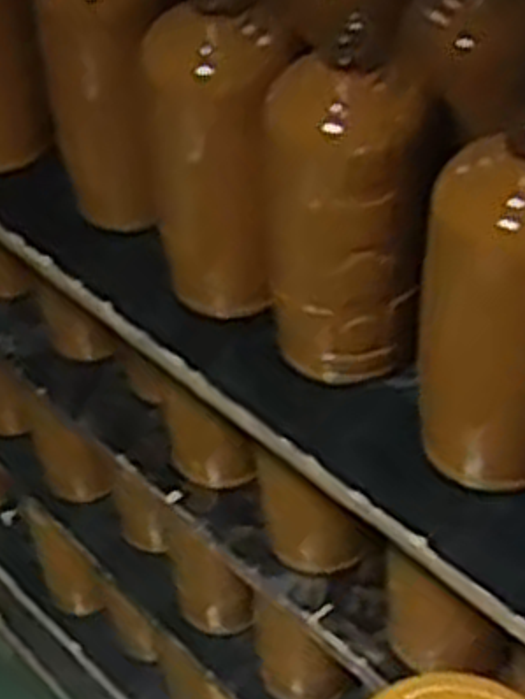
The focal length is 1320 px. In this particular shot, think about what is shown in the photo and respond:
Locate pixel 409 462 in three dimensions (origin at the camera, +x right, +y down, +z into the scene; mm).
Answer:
(76, 59, 695)

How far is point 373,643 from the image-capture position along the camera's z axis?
0.855m

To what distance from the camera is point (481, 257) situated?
1.968 feet

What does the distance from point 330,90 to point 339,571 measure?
0.365 metres

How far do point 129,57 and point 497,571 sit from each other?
0.360m

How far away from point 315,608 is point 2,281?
40.1 centimetres

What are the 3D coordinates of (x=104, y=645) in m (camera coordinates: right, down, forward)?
(-0.162, 0.305, 1.335)

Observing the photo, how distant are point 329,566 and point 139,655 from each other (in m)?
0.482

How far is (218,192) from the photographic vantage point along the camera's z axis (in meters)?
0.731

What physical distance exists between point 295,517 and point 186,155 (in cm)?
27.3

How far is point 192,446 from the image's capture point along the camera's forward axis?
971mm

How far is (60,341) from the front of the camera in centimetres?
107.3

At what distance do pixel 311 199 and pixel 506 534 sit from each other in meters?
0.193

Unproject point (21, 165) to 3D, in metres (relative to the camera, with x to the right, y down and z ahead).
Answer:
(-0.155, -0.118, 0.860)

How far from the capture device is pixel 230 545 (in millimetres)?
958

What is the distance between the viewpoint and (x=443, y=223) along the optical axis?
0.610 m

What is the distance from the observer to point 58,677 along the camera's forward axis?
1.551m

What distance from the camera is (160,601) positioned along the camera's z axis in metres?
1.138
